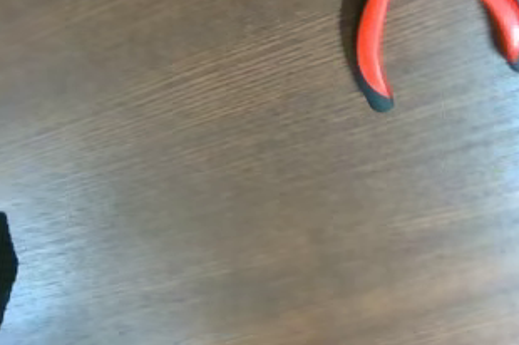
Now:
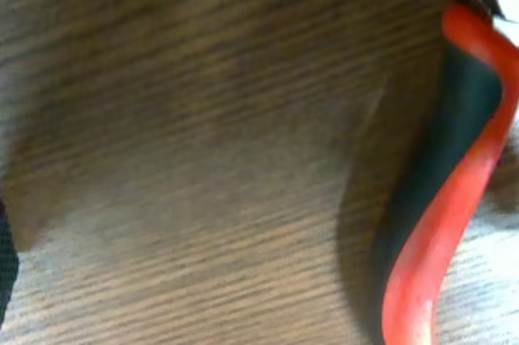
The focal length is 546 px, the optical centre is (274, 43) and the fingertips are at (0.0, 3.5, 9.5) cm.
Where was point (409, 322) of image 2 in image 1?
[367, 57]
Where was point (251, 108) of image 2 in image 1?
out of view
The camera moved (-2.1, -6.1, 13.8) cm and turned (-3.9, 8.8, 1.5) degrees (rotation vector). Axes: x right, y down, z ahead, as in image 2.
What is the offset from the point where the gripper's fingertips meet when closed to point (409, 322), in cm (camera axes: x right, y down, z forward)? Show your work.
Match in image 1: (367, 57)
Lens distortion: small
With the camera's turn undone = (367, 57) rotated by (3.9, -8.8, -1.5) degrees = (282, 18)
Disparity in y = 18 - 322 = -304 px
Pixels from centre = 18 - 43 = -25 px
Depth = (focal length · move down - pixels from centre · move ahead) / disparity = (546 · (-6.1) - (-25) · 13.8) / (-304) = (-3330.6 - (-345)) / (-304) = -2985.6 / (-304) = 9.8 cm
Right of the camera = (x - centre x) · depth / focal length = (409 - 274) · 9.8 / 546 = 2.4 cm
Down from the camera = (y - centre y) · depth / focal length = (322 - 43) · 9.8 / 546 = 5.0 cm
From the fingertips = (right, down, depth) - fingertips = (2.4, 5.0, 9.8) - (0.0, 3.5, 9.5) = (2.4, 1.5, 0.3) cm
Would the fingertips close on that exact spot? maybe
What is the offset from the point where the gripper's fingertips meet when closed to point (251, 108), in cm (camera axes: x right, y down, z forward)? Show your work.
Match in image 1: out of view, so can't triangulate
Depth ≈ 9.0 cm
Right of the camera = (x - centre x) · depth / focal length = (251 - 274) · 9.0 / 546 = -0.4 cm
Down from the camera = (y - centre y) · depth / focal length = (108 - 43) · 9.0 / 546 = 1.1 cm
From the fingertips = (right, down, depth) - fingertips = (-0.4, 1.1, 9.0) - (0.0, 3.5, 9.5) = (-0.4, -2.4, -0.5) cm
Would the fingertips close on that exact spot? no
